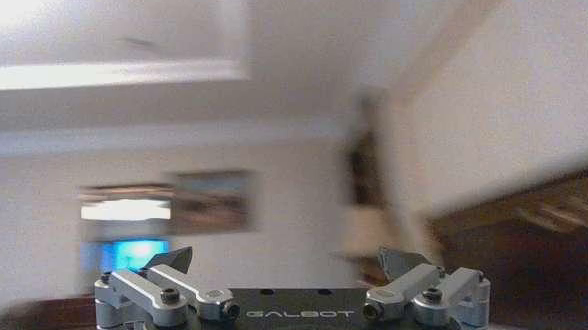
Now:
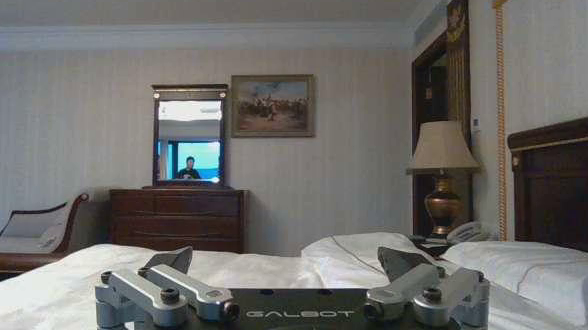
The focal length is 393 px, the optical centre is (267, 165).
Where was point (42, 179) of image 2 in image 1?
out of view
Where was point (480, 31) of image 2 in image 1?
[388, 125]
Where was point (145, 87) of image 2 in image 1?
[81, 189]
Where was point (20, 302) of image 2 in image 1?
out of view
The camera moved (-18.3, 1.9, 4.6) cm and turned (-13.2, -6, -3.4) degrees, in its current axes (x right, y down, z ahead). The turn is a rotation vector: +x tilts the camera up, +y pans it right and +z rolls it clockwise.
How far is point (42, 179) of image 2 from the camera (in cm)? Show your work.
Match in image 1: out of view, so can't triangulate
Estimated depth ≈ 372.0 cm
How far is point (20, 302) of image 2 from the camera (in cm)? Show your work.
Match in image 1: out of view, so can't triangulate
Estimated depth ≈ 95.1 cm
